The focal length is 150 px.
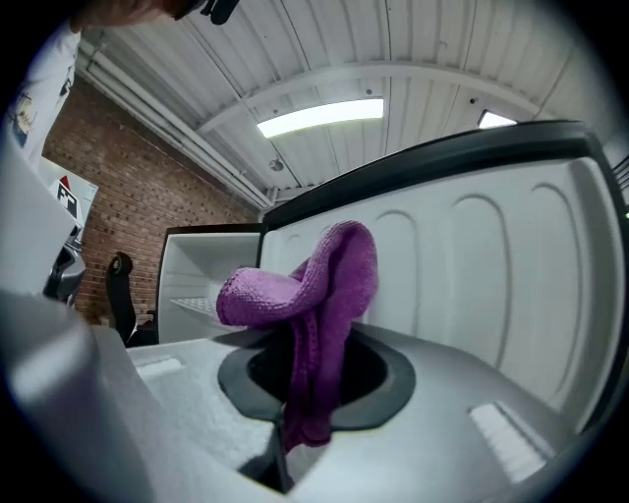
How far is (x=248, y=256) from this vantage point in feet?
1.50

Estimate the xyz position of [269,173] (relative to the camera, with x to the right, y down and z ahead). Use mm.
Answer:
(-817, -1279, 2319)

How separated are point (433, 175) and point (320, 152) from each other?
218.8 centimetres

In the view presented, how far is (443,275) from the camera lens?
0.220 ft

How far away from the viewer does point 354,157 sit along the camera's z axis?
1.90 meters

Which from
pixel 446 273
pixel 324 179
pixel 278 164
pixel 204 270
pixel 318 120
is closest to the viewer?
pixel 446 273

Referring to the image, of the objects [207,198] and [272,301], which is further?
[207,198]

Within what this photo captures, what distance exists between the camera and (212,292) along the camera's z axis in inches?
18.61

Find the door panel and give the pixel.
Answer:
(473,264)

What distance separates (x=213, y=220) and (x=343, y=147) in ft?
6.88

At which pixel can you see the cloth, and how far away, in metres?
[315, 294], 0.081 metres

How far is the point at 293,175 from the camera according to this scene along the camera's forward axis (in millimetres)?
2365

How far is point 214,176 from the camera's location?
5.902 ft

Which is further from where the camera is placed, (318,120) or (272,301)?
(318,120)

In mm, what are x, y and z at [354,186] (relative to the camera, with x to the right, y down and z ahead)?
(32, -54, 122)

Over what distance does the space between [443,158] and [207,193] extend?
2476mm

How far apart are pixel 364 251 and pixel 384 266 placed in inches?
0.82

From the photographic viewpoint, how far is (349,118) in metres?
1.03

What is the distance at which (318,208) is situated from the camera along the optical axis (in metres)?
0.16
